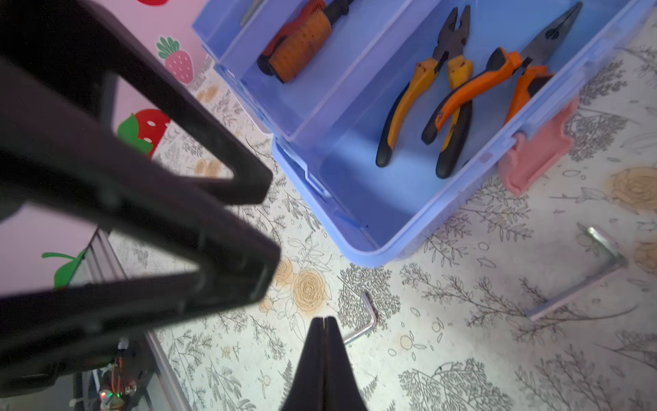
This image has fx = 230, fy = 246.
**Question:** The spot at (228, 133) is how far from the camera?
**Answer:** 3.4 inches

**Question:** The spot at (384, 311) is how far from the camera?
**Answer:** 7.6 inches

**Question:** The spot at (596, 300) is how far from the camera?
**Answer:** 5.5 inches

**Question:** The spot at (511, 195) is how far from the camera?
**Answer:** 6.9 inches

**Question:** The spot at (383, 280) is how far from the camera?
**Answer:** 7.9 inches

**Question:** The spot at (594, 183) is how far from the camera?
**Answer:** 6.1 inches

